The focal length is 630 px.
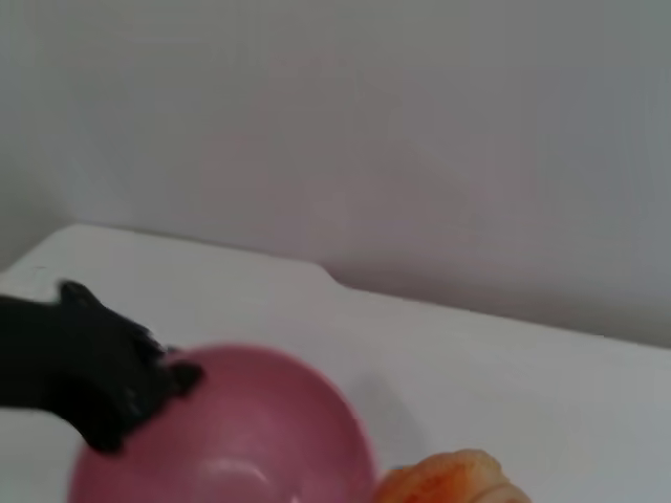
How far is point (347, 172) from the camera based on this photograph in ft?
1.655

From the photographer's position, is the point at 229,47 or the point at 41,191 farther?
the point at 41,191

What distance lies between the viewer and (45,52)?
1.778 feet

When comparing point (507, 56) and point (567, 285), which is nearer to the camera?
point (507, 56)

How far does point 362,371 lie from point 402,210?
131 millimetres

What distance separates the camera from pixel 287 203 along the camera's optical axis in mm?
553

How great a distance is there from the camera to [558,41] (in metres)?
0.366

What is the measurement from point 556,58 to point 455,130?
0.085 meters

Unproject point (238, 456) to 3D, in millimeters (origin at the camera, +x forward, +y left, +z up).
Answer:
(394, 64, -126)

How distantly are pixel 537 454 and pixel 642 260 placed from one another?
0.151 meters

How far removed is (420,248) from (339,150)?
10.7 cm

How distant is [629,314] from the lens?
0.478m

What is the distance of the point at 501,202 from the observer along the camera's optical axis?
1.511ft

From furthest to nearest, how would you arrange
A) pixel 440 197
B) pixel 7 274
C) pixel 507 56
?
pixel 7 274 → pixel 440 197 → pixel 507 56

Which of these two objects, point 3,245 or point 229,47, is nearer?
point 229,47

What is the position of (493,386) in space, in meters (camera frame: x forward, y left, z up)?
(0.459, -0.108, -0.096)

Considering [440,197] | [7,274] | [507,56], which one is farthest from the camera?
[7,274]

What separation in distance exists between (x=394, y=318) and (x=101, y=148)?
31.3 cm

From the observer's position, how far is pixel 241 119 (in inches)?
20.19

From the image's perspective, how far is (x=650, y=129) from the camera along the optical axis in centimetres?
37.6

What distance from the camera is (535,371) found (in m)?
0.460

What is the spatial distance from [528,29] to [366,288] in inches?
11.17

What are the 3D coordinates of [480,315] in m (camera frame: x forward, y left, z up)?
(0.505, -0.110, -0.050)
